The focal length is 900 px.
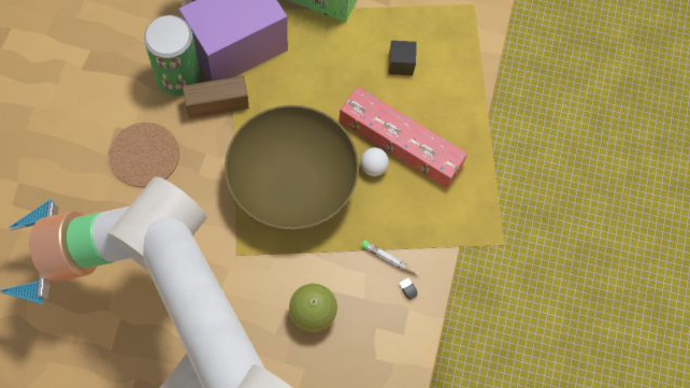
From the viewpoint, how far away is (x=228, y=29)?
1.260m

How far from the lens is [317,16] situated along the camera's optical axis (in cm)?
138.6

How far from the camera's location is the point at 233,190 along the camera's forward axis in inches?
48.40

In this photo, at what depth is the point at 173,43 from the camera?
1.219 metres

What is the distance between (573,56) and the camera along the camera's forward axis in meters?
2.117

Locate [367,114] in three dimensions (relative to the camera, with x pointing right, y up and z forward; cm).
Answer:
(3.1, 11.3, 129.0)

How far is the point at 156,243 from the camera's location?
39.22 inches

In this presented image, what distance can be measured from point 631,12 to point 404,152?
1126mm

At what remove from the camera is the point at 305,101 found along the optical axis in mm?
1333

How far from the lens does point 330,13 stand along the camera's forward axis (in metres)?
1.378

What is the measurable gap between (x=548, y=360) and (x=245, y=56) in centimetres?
95.3

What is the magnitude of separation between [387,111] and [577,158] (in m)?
0.861

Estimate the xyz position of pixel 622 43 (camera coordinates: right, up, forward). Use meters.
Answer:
(0.642, 0.348, 2.136)

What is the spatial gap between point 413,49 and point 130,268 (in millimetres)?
512
